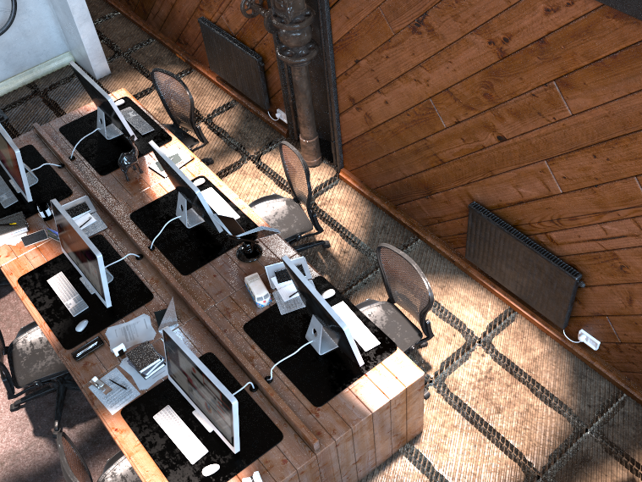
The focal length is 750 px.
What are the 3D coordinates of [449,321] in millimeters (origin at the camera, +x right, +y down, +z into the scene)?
(1015, 634, 5859)

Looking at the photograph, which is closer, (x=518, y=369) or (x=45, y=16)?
(x=518, y=369)

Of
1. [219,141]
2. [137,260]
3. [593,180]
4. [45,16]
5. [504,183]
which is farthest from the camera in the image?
[45,16]

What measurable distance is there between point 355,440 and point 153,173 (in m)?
2.89

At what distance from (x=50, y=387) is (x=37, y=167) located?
1.89 meters

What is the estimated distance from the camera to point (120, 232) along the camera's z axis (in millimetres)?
5807

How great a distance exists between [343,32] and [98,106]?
216 centimetres

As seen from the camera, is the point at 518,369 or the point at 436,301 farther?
the point at 436,301

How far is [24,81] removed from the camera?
855cm

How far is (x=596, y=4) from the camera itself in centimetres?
387

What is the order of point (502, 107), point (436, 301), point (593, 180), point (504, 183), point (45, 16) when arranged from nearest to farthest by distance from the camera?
point (593, 180) < point (502, 107) < point (504, 183) < point (436, 301) < point (45, 16)

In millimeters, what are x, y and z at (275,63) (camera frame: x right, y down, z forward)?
(-419, -1642, 7045)

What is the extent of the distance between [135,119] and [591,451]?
15.1 feet

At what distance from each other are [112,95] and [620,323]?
4.82 meters

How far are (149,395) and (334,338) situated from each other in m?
1.24

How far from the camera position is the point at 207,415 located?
175 inches

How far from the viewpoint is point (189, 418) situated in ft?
15.2

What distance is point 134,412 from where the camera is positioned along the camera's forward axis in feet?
15.4

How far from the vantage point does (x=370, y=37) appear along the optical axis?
5.63m

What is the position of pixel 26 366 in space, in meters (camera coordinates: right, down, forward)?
(-2.08, 0.89, 5.38)

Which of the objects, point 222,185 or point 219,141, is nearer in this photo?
point 222,185

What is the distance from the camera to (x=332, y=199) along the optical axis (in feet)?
22.7

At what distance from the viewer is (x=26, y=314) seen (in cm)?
629
